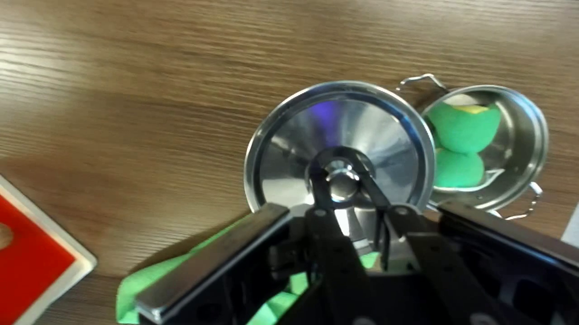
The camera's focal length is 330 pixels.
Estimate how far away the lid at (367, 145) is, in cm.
17.8
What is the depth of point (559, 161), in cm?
27.6
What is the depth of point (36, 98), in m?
0.289
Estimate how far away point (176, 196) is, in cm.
31.3
